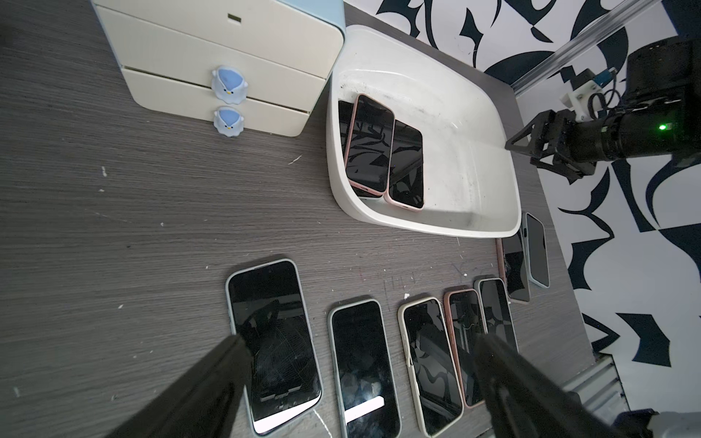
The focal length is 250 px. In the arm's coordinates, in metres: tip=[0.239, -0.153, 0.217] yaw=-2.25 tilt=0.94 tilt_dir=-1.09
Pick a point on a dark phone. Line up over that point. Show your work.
Dark phone: pixel (368, 151)
Spot straight below the gripper: (266, 327)
Offset right in the image: about 0.116 m
Offset up in the image: about 0.223 m
Image right, in the arm's axes = (cos(yaw), sin(yaw)) = (cos(-2.25), sin(-2.25)) = (-0.628, -0.778)
Image up, in the arm's axes = (-sin(yaw), cos(yaw)) = (0.778, -0.628)
Move = offset right * image right + offset up * image up = 0.116 * (-0.628, -0.778) + 0.223 * (0.778, -0.628) = (0.101, -0.230) m
Target = tip + move = (0.239, -0.153) + (0.101, -0.230) = (0.340, -0.383) m
Length of the move = sqrt(0.101^2 + (-0.230)^2) = 0.251 m
Lined up already (within 0.02 m)? 0.251 >= 0.02, so no
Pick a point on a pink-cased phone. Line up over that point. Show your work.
Pink-cased phone: pixel (378, 193)
Spot straight below the gripper: (266, 327)
Offset right in the image: about 0.133 m
Offset up in the image: about 0.163 m
Image right, in the arm's axes = (cos(yaw), sin(yaw)) = (cos(-2.25), sin(-2.25)) = (-0.628, -0.778)
Image up, in the arm's axes = (-sin(yaw), cos(yaw)) = (0.778, -0.628)
Move = offset right * image right + offset up * image up = 0.133 * (-0.628, -0.778) + 0.163 * (0.778, -0.628) = (0.043, -0.206) m
Target = tip + move = (0.239, -0.153) + (0.043, -0.206) = (0.282, -0.359) m
Length of the move = sqrt(0.043^2 + (-0.206)^2) = 0.210 m
Lined up already (within 0.02 m)? 0.210 >= 0.02, so no
